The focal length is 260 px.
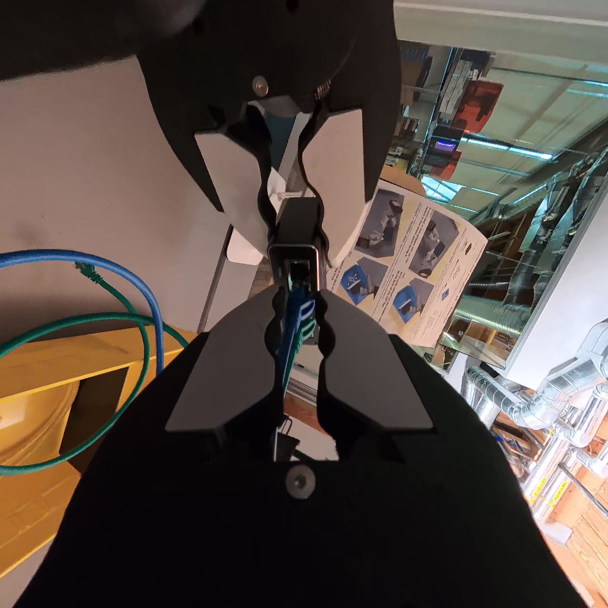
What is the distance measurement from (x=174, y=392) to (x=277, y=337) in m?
0.045

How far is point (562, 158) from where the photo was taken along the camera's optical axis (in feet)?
13.158

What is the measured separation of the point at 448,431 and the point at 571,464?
3363 millimetres

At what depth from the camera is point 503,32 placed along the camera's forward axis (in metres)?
2.362

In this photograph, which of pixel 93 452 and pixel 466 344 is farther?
pixel 466 344

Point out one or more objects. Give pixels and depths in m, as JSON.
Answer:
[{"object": "loose green plug", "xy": [87, 271], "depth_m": 0.266}, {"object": "yellow bin", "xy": [49, 362], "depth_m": 0.254}, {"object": "switch", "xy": [296, 227], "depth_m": 0.145}, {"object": "printed instruction sheet", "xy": [411, 263], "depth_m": 0.519}]

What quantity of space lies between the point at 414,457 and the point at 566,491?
3.743 m

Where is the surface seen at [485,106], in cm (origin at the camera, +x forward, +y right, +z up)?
(308.3, 219.9, 238.2)

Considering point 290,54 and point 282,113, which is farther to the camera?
point 282,113

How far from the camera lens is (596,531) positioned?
2.149 m

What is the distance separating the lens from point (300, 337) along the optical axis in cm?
13.9

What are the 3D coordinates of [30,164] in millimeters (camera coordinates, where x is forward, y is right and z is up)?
(231, -247, 126)

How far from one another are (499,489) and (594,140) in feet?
18.188

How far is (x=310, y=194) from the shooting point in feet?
1.555

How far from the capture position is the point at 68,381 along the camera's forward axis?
234 mm

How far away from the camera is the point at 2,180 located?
21.9cm

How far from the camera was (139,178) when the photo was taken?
1.057 feet

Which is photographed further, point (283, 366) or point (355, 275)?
point (355, 275)
